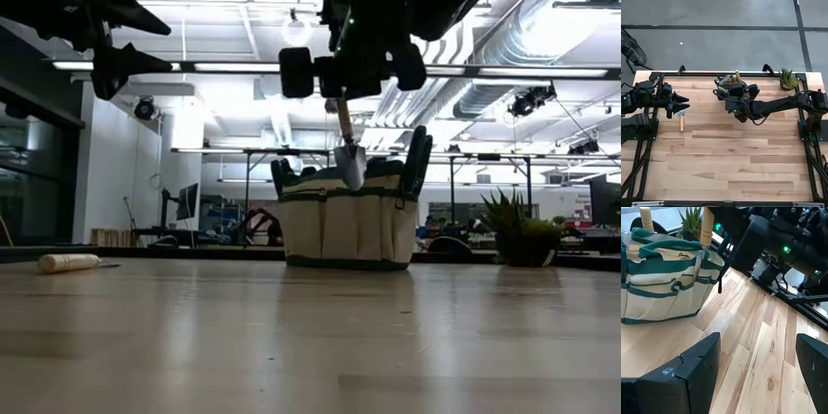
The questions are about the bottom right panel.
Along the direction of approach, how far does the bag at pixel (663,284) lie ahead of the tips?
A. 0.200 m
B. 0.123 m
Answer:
A
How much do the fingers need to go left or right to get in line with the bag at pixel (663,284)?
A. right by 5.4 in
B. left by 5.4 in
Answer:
B
